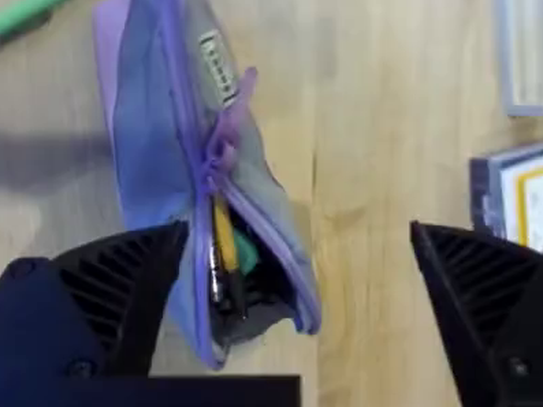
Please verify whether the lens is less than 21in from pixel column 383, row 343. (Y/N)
Y
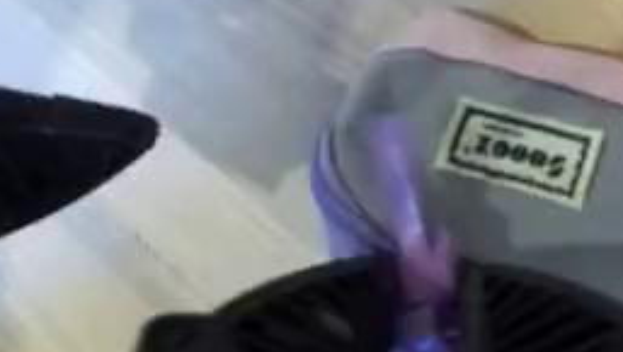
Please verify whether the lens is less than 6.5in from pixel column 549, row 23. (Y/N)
N
